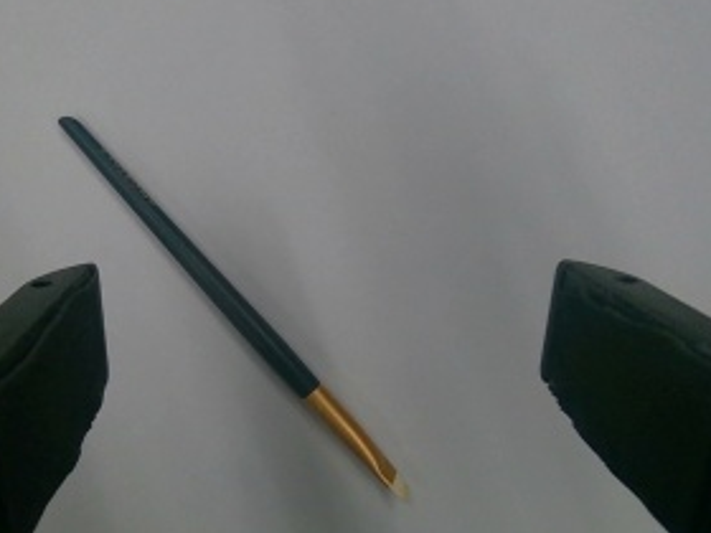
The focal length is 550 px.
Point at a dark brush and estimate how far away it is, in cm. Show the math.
Position in the image: (227, 300)
Opposite edges: (61, 118), (404, 492)
Size in pixels = √((404 - 61)² + (492 - 118)²) = 507 px
Actual size ≈ 15.3 cm
Depth = focal length × actual size / size in pixels = 550 × 15.3 / 507 = 16.6 cm
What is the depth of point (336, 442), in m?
0.165
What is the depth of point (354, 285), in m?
0.170
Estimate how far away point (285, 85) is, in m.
0.174
